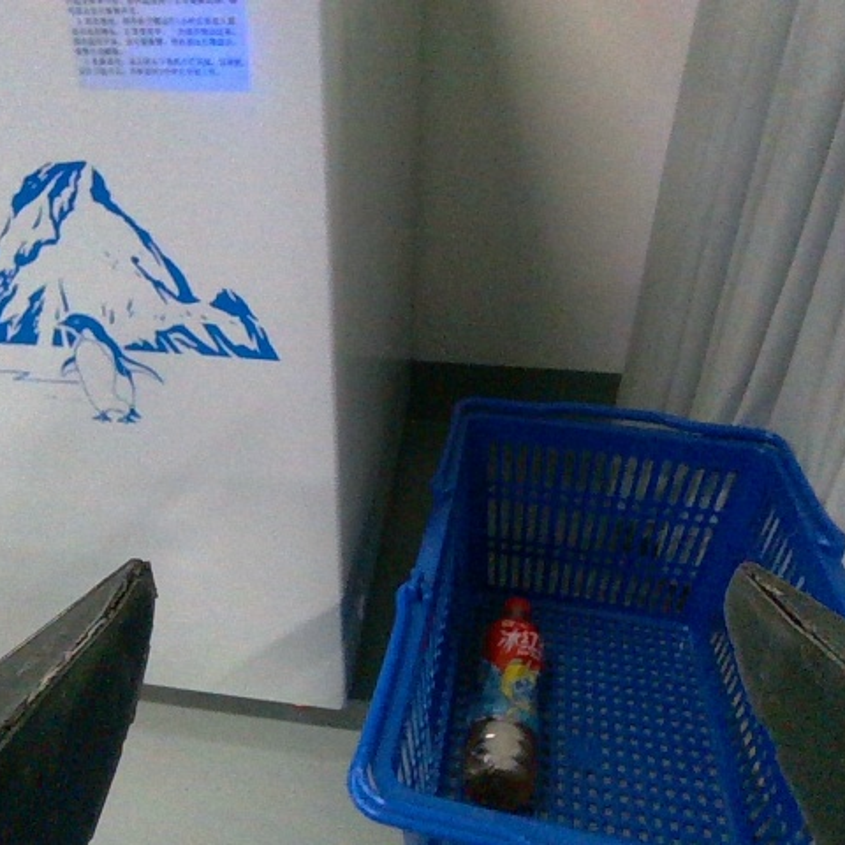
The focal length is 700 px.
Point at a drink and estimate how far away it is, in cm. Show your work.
Position in the image: (500, 761)
Edges: (479, 702), (535, 705)
Size in pixels = √((535 − 479)² + (705 − 702)²) = 56 px
Actual size ≈ 5.2 cm
Distance from the camera = focal length × actual size ÷ size in pixels = 700 × 5.2 ÷ 56 = 65.0 cm
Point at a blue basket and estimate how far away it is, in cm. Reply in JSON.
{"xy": [609, 514], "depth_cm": 74.3}
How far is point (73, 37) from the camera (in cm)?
38.2
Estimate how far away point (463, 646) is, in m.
0.735
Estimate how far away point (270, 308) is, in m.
0.454
